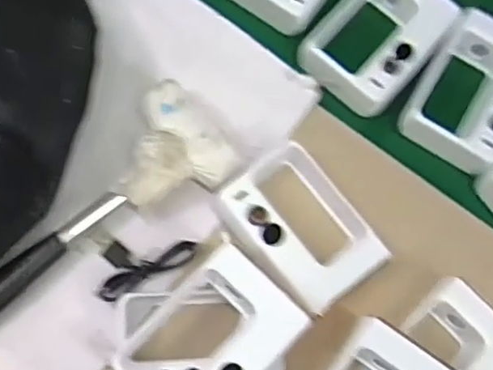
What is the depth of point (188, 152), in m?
0.369
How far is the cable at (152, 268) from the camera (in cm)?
38.2
